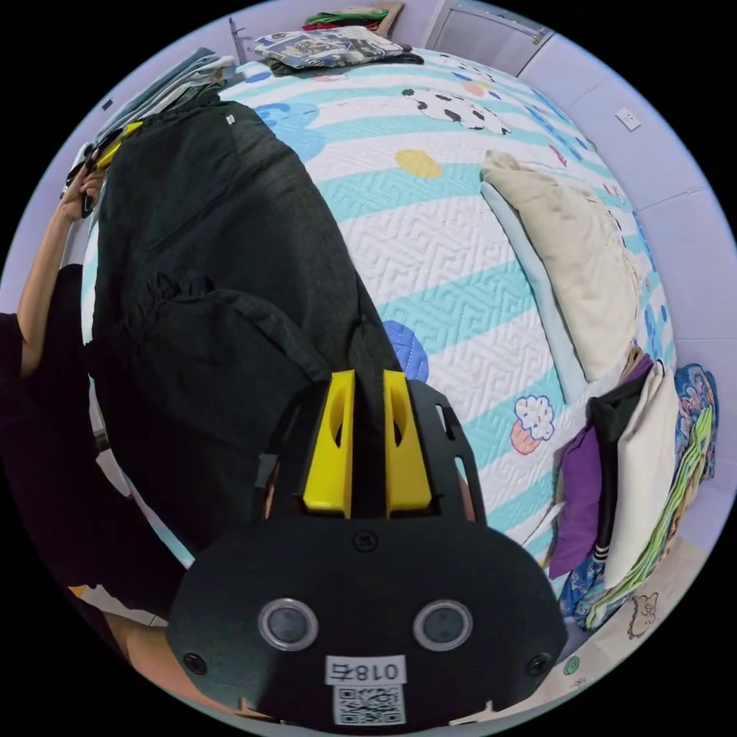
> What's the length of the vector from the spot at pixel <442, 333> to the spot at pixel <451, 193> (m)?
They're about 0.168m apart.
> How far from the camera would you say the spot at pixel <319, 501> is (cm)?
Approximately 6.0cm.
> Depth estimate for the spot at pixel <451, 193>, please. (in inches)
Roughly 7.2in.
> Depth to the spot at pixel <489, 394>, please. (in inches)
The spot at pixel <489, 394> sits about 7.7in away.
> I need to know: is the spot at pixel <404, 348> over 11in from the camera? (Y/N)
N.
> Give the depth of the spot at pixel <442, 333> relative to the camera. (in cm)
Close to 18.9cm.
